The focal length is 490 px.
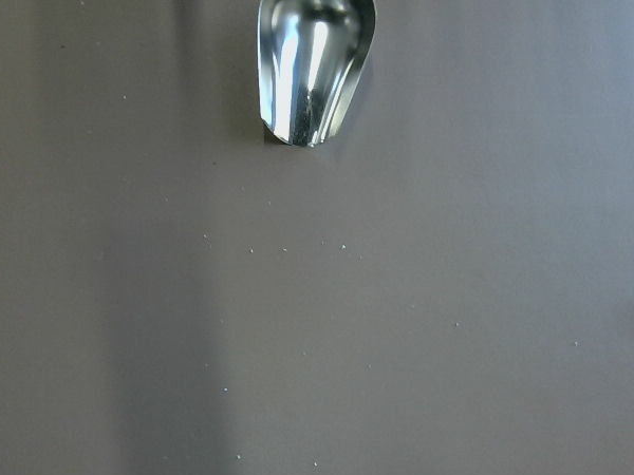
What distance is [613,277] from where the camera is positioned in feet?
1.444

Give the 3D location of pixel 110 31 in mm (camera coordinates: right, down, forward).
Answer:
(-182, -182, 428)

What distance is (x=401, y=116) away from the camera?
43.7cm

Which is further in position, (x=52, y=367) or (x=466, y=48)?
(x=466, y=48)

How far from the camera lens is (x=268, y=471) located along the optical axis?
416 millimetres

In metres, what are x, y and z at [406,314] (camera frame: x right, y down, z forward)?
(0.078, 0.067, 0.429)

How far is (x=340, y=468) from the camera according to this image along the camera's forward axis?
420 mm

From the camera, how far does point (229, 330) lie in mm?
421

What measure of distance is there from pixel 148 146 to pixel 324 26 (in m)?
0.183

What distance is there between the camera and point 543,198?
44.0 centimetres

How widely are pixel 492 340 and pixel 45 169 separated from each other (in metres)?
0.417

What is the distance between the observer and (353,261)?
42.9 centimetres

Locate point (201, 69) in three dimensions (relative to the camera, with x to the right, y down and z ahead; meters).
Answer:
(-0.102, -0.149, 0.431)

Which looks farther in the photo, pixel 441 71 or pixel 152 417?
pixel 441 71

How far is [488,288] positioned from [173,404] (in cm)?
29.1

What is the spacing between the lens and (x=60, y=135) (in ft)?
1.385

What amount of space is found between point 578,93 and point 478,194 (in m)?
0.133

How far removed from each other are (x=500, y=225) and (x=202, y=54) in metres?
0.306

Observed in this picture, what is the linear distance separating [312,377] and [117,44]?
0.338 metres

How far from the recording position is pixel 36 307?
414 millimetres

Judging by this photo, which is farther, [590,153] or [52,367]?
[590,153]
